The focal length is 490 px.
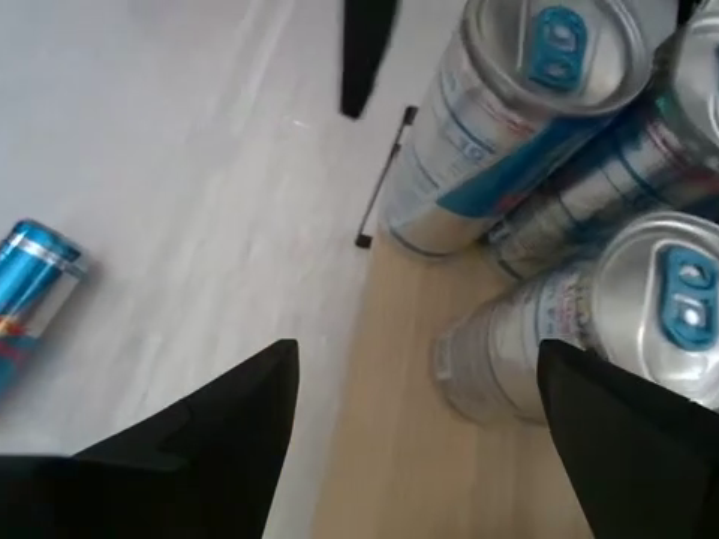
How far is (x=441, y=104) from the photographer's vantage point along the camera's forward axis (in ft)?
0.480

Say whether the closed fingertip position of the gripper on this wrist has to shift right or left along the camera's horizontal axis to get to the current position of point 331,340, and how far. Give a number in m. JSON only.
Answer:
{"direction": "left", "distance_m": 0.034}

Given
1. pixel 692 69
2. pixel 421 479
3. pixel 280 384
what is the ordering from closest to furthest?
1. pixel 280 384
2. pixel 692 69
3. pixel 421 479

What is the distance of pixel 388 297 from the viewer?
23.5 cm

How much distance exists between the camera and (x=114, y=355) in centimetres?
35.0

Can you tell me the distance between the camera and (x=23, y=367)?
340 millimetres

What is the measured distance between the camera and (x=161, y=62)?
16.49 inches

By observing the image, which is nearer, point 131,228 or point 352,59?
point 352,59

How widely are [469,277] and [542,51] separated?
0.446 ft

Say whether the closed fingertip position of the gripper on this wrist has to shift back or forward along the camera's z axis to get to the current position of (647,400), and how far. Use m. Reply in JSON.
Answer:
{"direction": "back", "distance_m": 0.037}

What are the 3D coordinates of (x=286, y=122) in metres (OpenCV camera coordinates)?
(-0.062, -0.127, 0.421)

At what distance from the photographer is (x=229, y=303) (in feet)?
1.221

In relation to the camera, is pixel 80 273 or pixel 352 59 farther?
pixel 80 273

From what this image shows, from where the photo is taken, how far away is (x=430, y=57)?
46.1 cm

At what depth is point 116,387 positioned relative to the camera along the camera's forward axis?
345mm

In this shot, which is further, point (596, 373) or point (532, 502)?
point (532, 502)

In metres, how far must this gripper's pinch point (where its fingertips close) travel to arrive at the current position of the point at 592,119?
0.076

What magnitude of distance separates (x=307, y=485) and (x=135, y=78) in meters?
0.356

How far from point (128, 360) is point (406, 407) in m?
0.227

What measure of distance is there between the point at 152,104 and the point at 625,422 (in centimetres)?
42.9

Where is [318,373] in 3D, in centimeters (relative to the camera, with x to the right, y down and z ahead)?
(-3.1, 7.9, 36.7)

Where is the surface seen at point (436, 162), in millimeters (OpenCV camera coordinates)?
(26, -36, 164)

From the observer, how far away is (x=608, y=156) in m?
0.150

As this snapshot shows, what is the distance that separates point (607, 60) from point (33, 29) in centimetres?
46.6

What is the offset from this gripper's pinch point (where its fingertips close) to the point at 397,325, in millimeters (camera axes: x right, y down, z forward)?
(6, 7, 124)

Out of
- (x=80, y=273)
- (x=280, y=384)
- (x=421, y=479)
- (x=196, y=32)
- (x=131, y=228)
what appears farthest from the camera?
(x=196, y=32)
